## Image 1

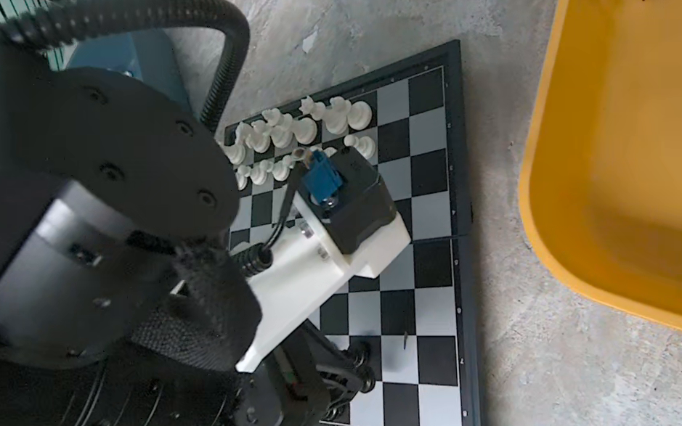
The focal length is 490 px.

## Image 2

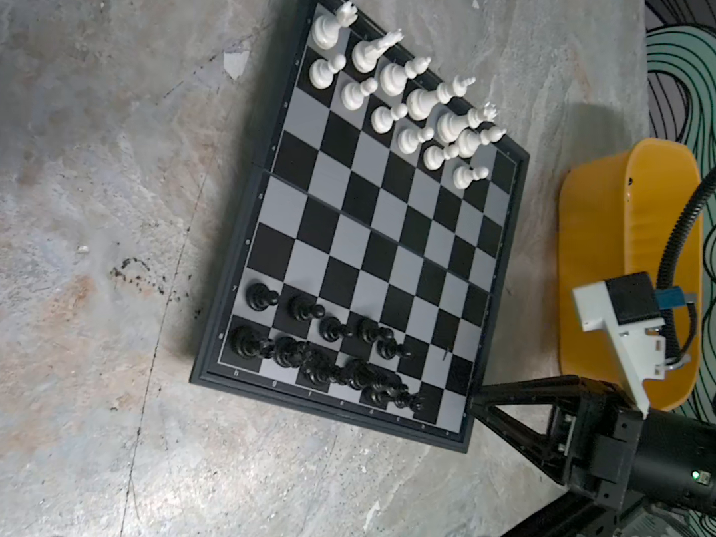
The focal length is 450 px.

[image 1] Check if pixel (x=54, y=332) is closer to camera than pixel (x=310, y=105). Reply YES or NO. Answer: YES.
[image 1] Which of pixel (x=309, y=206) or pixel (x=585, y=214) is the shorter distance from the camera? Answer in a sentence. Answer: The nearer to the camera, of pixel (x=309, y=206) and pixel (x=585, y=214), is pixel (x=309, y=206).
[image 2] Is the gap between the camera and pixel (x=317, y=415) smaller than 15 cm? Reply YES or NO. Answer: NO.
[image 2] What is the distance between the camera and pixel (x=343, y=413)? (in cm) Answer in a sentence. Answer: Relative to the camera, pixel (x=343, y=413) sits at a depth of 29.7 cm.
